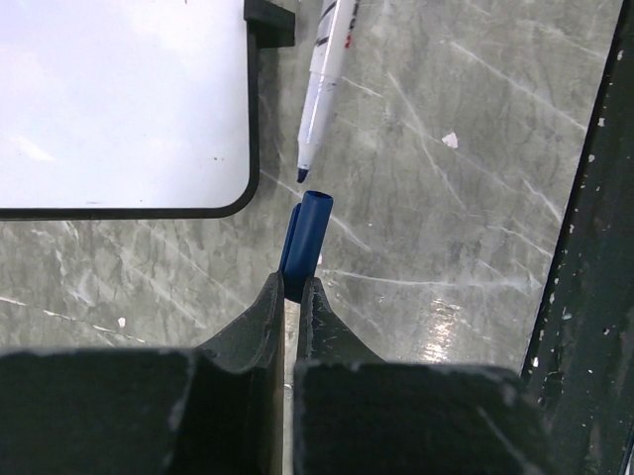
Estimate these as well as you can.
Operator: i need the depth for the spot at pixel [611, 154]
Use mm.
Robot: 216 millimeters
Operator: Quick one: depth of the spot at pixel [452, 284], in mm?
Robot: 231 millimeters
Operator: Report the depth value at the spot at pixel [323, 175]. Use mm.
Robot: 241 millimeters
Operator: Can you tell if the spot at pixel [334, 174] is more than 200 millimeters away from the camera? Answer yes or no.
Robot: yes
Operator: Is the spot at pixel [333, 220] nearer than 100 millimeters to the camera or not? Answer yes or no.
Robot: no
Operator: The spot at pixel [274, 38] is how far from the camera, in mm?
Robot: 229 millimeters
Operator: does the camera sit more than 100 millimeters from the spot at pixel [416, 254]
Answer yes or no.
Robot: yes
